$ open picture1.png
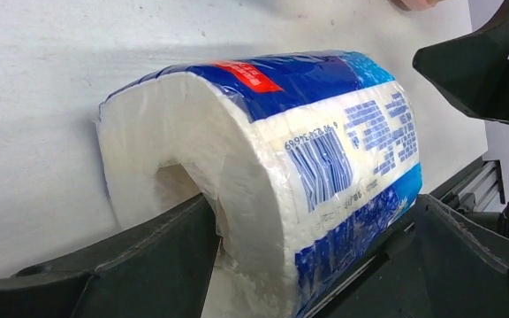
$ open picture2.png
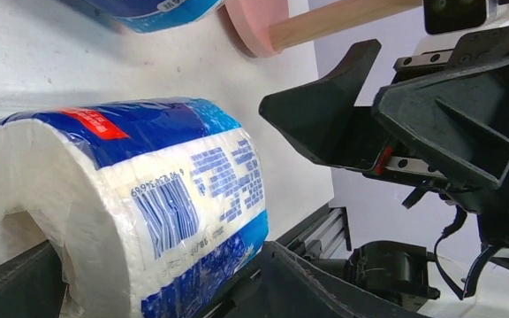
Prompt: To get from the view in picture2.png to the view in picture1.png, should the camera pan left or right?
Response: Left

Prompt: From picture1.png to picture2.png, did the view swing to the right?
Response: Yes

